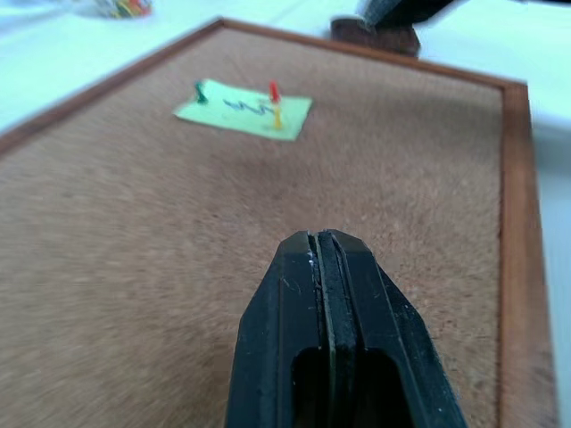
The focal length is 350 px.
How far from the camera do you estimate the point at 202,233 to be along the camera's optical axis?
166mm

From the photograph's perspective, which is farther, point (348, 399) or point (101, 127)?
point (101, 127)

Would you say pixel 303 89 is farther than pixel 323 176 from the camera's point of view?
Yes

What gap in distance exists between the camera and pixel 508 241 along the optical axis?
0.542ft

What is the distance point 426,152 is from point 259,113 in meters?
0.11

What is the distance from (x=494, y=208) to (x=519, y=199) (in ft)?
0.06

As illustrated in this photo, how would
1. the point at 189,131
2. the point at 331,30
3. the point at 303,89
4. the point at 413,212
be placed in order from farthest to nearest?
the point at 331,30
the point at 303,89
the point at 189,131
the point at 413,212

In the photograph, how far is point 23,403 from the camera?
4.39 inches

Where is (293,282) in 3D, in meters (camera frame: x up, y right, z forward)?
(-0.013, 0.002, 0.069)

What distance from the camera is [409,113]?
0.25 m

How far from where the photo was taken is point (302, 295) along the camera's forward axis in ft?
0.22

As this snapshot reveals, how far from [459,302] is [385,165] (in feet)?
0.30

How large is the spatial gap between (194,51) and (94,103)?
0.12 metres

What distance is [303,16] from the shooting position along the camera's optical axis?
431 mm

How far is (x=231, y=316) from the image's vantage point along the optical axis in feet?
0.45

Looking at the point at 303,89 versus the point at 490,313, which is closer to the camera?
the point at 490,313

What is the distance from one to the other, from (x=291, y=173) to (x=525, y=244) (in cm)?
12.2

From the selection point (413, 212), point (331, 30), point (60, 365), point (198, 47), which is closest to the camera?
point (60, 365)

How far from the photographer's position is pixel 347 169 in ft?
0.67

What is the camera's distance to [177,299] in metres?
0.14

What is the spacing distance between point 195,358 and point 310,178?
0.11m

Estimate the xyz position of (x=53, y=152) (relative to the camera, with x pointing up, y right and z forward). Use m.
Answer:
(0.037, -0.135, 0.205)

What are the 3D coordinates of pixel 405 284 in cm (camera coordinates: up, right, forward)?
(-3.0, 5.1, 14.8)
